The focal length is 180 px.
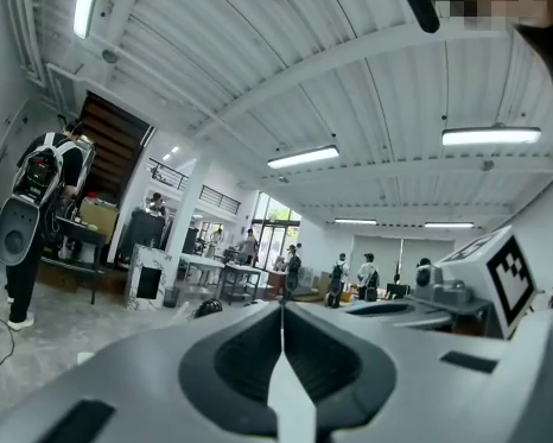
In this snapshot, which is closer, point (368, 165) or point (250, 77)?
point (250, 77)

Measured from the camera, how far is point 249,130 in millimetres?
2461

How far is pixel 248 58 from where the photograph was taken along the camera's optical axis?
1.35 meters

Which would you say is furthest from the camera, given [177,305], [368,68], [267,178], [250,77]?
[267,178]

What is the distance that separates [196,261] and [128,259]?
108.3cm

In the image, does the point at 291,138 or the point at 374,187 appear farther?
the point at 374,187

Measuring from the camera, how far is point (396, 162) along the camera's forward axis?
2.29 metres

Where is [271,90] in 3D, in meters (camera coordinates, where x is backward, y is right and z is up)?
(-1.530, -0.060, 1.305)

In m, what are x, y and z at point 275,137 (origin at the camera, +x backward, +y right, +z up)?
(-2.516, -0.014, 1.271)

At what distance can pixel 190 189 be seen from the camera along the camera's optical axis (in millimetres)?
2797

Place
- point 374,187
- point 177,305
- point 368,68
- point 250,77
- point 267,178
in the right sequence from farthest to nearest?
1. point 267,178
2. point 374,187
3. point 177,305
4. point 250,77
5. point 368,68

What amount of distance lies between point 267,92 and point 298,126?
74.8 centimetres

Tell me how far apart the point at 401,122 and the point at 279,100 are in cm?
145.6

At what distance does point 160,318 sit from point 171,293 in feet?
1.80

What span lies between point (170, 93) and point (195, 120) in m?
0.60

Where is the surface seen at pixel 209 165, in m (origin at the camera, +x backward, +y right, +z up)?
(-3.026, -1.215, 1.001)

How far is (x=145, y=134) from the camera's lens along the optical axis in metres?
2.61

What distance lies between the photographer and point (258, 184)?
387.2 cm

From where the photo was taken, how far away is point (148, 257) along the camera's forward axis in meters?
1.99

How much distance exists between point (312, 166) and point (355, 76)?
6.124ft

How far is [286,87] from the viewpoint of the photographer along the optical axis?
1447mm

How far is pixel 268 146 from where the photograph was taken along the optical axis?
2.79m
